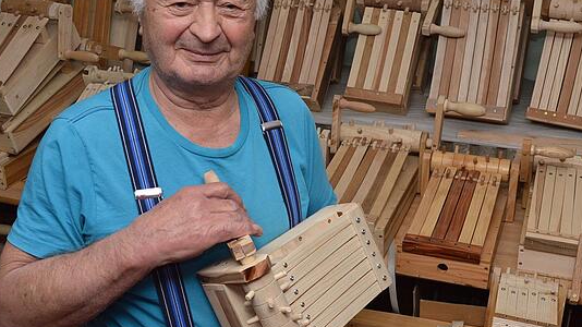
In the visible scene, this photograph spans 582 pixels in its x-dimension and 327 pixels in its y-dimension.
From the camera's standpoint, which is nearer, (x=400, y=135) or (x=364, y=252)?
(x=364, y=252)

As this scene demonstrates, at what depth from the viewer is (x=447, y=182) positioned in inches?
132

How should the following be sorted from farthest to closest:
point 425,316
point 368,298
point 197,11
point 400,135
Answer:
point 400,135
point 425,316
point 368,298
point 197,11

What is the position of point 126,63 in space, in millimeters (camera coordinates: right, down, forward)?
(-886, -539, 4229)

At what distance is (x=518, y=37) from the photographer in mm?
3889

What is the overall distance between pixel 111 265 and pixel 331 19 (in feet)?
9.07

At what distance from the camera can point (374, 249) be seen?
2.23 metres

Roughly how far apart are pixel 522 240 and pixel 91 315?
72.4 inches

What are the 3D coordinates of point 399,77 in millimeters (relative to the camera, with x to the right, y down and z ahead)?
(550, -434, 3958)

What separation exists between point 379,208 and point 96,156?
1663 mm

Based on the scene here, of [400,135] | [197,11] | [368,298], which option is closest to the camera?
[197,11]

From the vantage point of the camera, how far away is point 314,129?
7.39 feet

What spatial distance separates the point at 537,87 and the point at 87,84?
2.23 metres

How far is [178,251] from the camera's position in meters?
1.67

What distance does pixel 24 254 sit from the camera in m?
1.78

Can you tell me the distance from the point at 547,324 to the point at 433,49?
2190mm

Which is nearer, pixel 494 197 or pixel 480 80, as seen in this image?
pixel 494 197

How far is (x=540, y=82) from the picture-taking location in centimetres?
378

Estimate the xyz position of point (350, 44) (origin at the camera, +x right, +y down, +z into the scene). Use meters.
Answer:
(0.36, -0.72, 4.73)

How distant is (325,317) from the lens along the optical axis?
2025 mm

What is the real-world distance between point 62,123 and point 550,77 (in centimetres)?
267

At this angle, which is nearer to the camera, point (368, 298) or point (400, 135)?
point (368, 298)

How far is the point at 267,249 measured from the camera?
1917 millimetres
